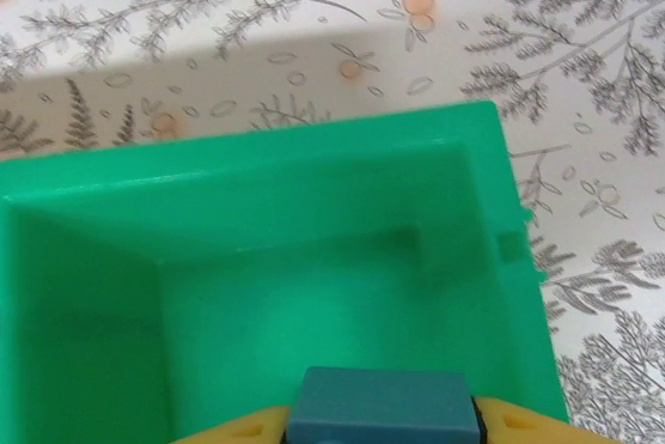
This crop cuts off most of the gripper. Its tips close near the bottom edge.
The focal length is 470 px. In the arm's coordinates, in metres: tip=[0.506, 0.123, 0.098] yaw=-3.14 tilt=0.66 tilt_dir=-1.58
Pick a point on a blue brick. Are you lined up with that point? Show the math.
Blue brick: at (380, 421)
Spot straight below the gripper: (380, 425)
Offset right in the image ≈ -0.001 m
Offset up in the image ≈ 0.003 m
Image right, in the arm's axes = (cos(yaw), sin(yaw)) = (cos(-3.14), sin(-3.14)) = (-1.000, -0.002)
Image up, in the arm's axes = (-sin(yaw), cos(yaw)) = (0.002, -1.000)
Move = offset right · image right + offset up · image up = -0.001 · (-1.000, -0.002) + 0.003 · (0.002, -1.000) = (0.001, -0.003) m
Target = tip + move = (0.506, 0.123) + (0.001, -0.003) = (0.507, 0.120) m
Length of the move = √(0.001² + (-0.003)²) = 0.003 m
Lined up (within 0.02 m)? 0.003 < 0.02, so yes
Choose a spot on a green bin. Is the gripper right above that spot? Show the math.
Green bin: at (287, 308)
Spot straight below the gripper: (380, 425)
Offset right in the image ≈ -0.032 m
Offset up in the image ≈ 0.031 m
Image right, in the arm's axes = (cos(yaw), sin(yaw)) = (cos(-3.14), sin(-3.14)) = (-1.000, -0.002)
Image up, in the arm's axes = (-sin(yaw), cos(yaw)) = (0.002, -1.000)
Move = offset right · image right + offset up · image up = -0.032 · (-1.000, -0.002) + 0.031 · (0.002, -1.000) = (0.032, -0.031) m
Target = tip + move = (0.506, 0.123) + (0.032, -0.031) = (0.538, 0.092) m
Length of the move = √(0.032² + (-0.031)²) = 0.045 m
Lined up (within 0.02 m)? 0.045 ≥ 0.02, so no
